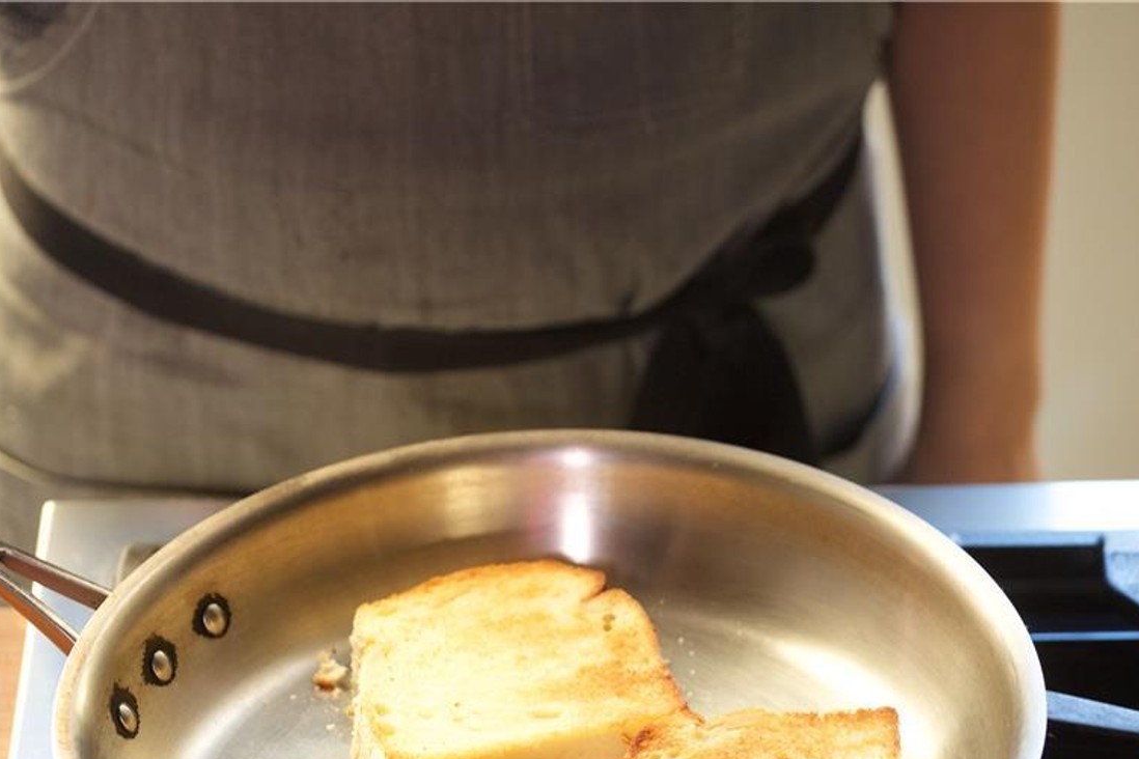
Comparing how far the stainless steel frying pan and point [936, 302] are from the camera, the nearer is the stainless steel frying pan.
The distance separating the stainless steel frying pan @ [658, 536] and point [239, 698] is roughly 16.0cm.
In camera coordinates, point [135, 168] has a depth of 109.6cm.
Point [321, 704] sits 93.4cm from the camera.
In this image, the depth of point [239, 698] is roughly 93.2cm.
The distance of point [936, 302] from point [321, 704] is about 41.9cm.
